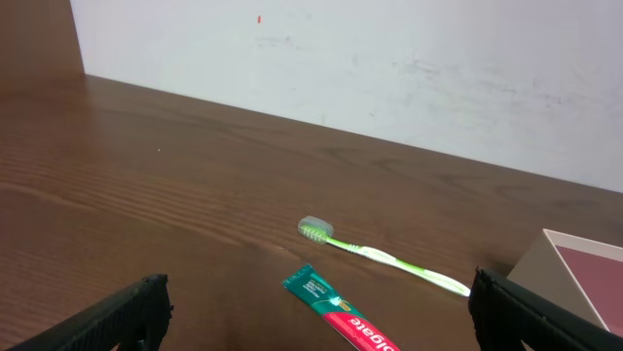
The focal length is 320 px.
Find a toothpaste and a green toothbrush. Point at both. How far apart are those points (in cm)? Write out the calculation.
Toothpaste: pixel (306, 283), depth ~ 29.1 cm
Green toothbrush: pixel (314, 228), depth ~ 35.5 cm
Difference in the image plane ~ 4.1 cm
Depth difference = 35.5 - 29.1 = 6.4 cm
Total distance = sqrt(difference in the image plane**2 + depth difference**2) = sqrt(4.1**2 + 6.4**2) = 7.6 cm
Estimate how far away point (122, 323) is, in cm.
7.3
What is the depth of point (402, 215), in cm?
42.0
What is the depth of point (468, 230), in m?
0.42
